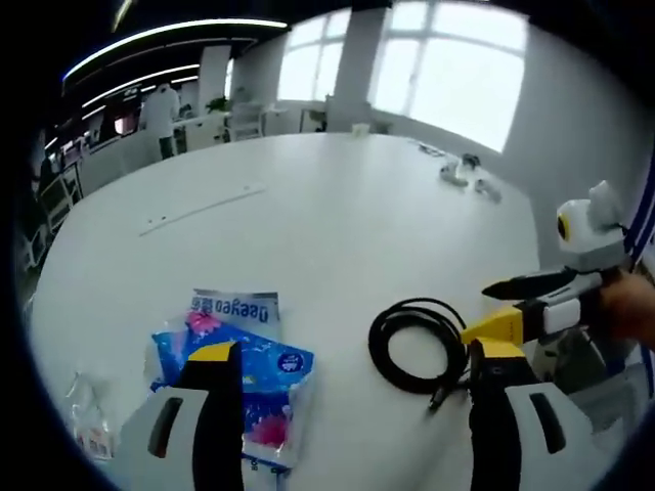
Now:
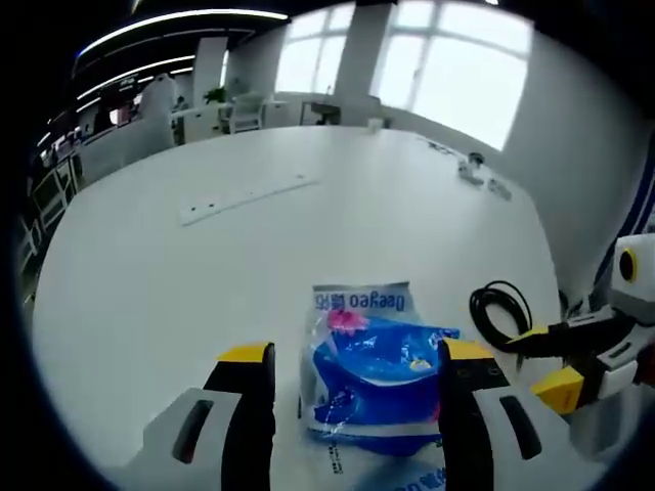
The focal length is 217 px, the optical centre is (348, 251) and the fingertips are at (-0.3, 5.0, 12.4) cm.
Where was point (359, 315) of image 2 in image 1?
[216, 320]
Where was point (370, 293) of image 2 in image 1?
[233, 300]
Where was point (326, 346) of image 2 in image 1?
[169, 343]
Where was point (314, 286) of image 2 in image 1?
[197, 290]
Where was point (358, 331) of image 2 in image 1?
[207, 334]
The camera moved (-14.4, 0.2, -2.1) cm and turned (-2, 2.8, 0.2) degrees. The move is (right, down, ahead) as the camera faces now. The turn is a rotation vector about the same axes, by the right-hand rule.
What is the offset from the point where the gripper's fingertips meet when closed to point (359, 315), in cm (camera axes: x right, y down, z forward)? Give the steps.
In image 1: (216, 320)
Lens distortion: too large to triangulate
Depth by eye: about 19.0 cm
Right of the camera: about 1.0 cm
Down from the camera: about 5.8 cm
Offset = (right, down, depth) - fingertips = (1.0, 5.8, 19.0) - (-0.3, 5.0, 12.4) = (1.3, 0.8, 6.6) cm
Is that point where the fingertips would close? no
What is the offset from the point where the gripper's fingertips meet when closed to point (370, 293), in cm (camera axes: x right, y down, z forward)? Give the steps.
In image 1: (233, 300)
Lens distortion: too large to triangulate
Depth by eye: about 20.6 cm
Right of the camera = (x - centre x) * depth / focal length = (370 - 348) * 20.6 / 217 = 2.1 cm
Down from the camera = (y - centre y) * depth / focal length = (293 - 251) * 20.6 / 217 = 4.0 cm
Offset = (right, down, depth) - fingertips = (2.1, 4.0, 20.6) - (-0.3, 5.0, 12.4) = (2.4, -1.0, 8.2) cm
Is that point where the fingertips would close? no
